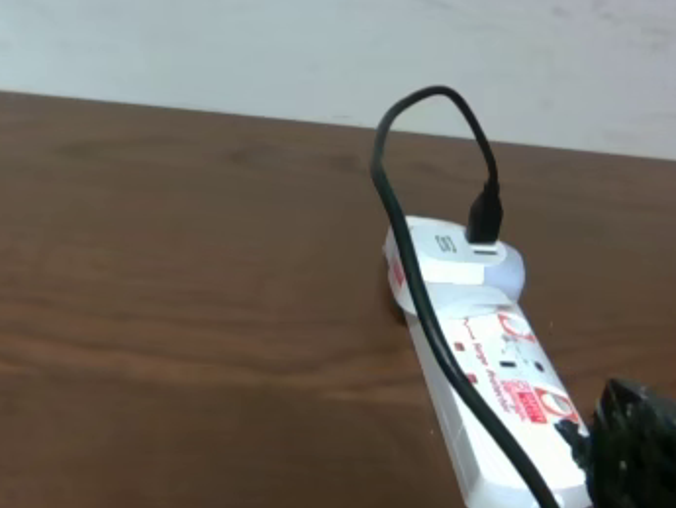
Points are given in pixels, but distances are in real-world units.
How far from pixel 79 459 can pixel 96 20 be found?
0.402 meters

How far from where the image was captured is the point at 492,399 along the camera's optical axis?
300 mm

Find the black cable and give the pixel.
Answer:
(484, 216)

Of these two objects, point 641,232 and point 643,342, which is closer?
point 643,342

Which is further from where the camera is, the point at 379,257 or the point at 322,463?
the point at 379,257

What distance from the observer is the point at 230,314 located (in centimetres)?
35.5

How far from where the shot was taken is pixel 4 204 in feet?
1.334

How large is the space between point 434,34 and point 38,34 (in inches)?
13.88

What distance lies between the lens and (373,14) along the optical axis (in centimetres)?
55.6

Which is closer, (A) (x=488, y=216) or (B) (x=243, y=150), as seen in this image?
(A) (x=488, y=216)

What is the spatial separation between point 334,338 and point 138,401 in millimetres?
111

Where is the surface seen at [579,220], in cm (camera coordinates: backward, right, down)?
(-50.5, 18.0, -2.6)

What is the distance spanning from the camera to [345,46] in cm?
56.9

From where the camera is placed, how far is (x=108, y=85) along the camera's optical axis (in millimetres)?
557

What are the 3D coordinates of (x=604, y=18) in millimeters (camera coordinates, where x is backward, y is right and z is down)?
(-588, 237, -212)

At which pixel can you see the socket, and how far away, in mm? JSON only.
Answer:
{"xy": [481, 361], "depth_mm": 320}

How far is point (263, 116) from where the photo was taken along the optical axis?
0.588m

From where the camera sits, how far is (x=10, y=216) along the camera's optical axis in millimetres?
397

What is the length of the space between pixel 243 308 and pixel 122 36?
1.029ft
